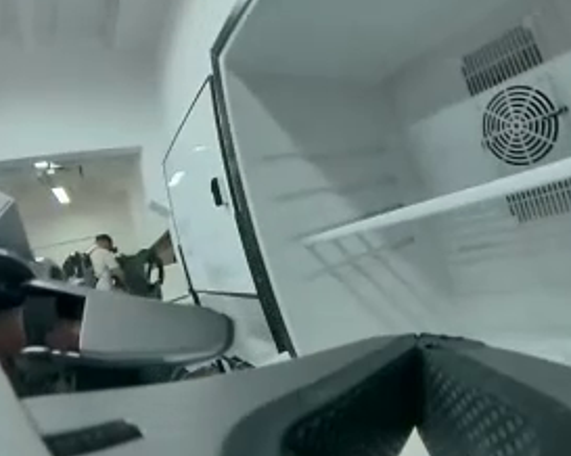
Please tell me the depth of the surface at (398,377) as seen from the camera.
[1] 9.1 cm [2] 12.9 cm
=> 1
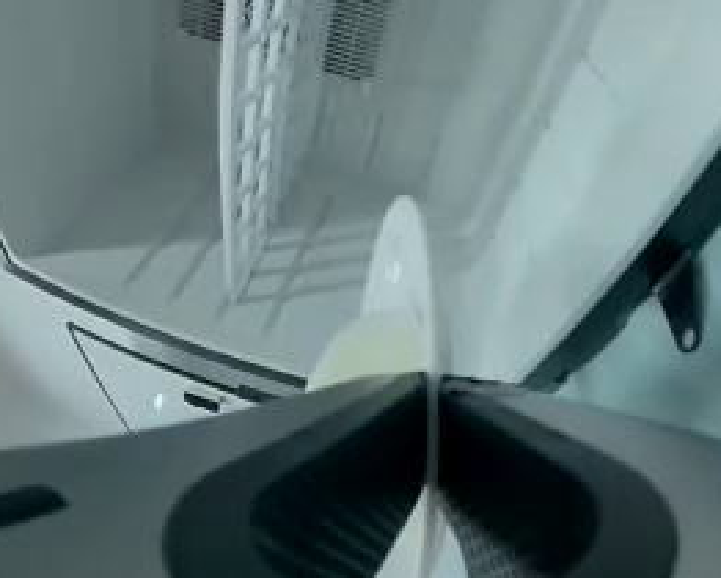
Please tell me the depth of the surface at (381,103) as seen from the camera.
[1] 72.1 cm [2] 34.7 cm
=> 2
